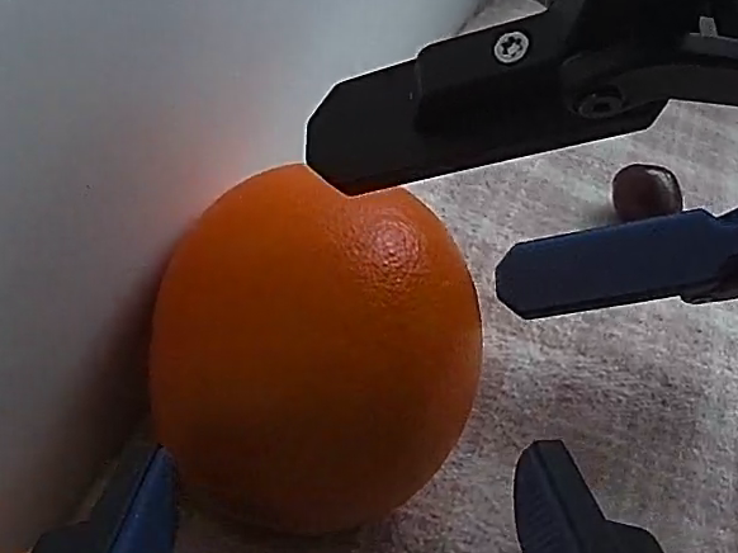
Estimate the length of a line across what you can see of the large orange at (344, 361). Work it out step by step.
True size: about 6.0 cm
Edge pixels: (152, 316), (477, 392)
Size in pixels = sqrt((477 - 152)^2 + (392 - 316)^2) = 334 px
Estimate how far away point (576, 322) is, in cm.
19.9
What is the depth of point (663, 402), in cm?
18.3
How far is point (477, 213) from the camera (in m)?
0.227
